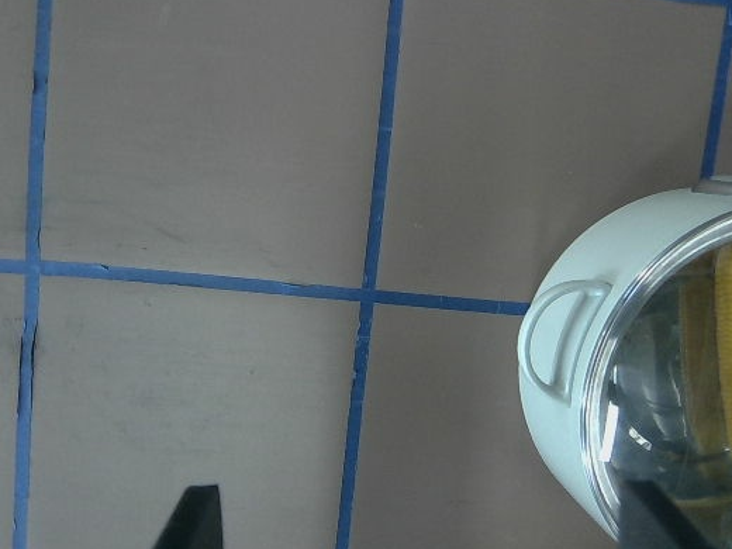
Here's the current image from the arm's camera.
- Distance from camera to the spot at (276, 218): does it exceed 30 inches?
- No
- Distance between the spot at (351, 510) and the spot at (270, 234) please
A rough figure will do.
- 9 inches
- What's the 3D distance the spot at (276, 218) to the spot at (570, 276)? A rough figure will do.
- 8 inches
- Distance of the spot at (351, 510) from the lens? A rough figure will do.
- 20 inches
